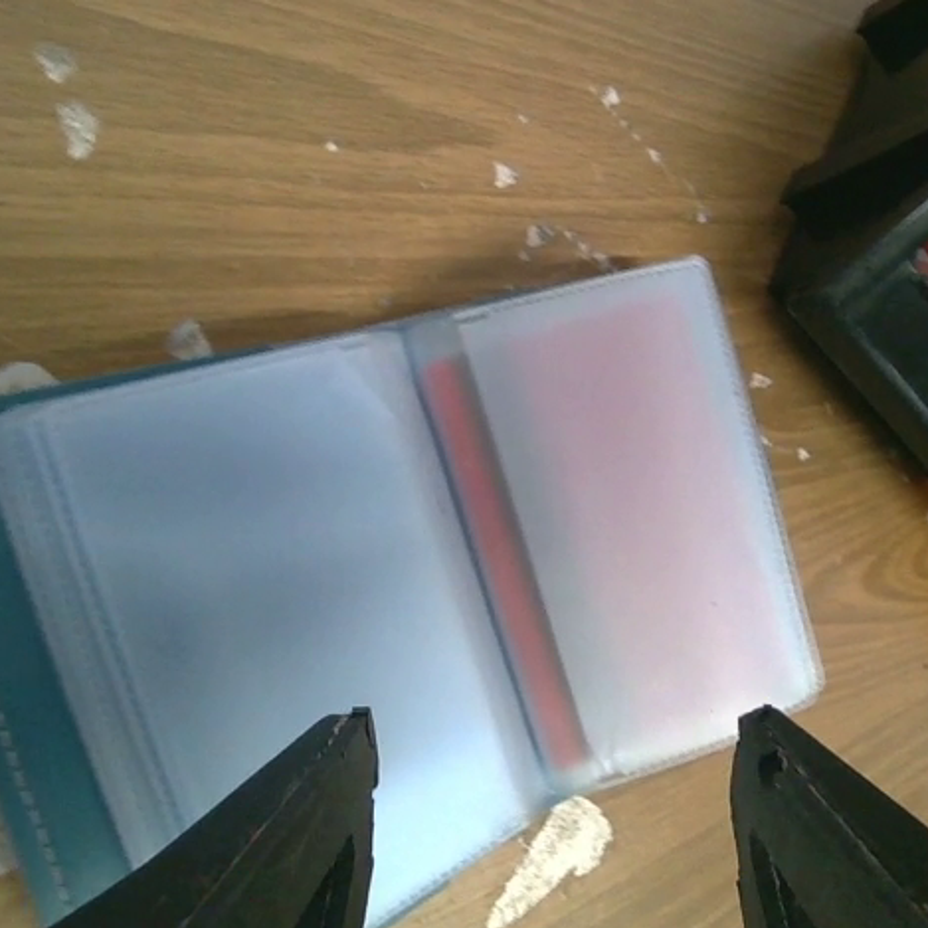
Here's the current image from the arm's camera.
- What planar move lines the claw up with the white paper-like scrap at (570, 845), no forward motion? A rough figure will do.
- The end effector points straight at the white paper-like scrap at (570, 845) after shifting 0.00 meters to the right and 0.07 meters down.
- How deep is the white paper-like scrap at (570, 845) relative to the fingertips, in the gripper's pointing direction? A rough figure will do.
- Along where the gripper points, the separation between its tips and the white paper-like scrap at (570, 845) is 0.05 meters.
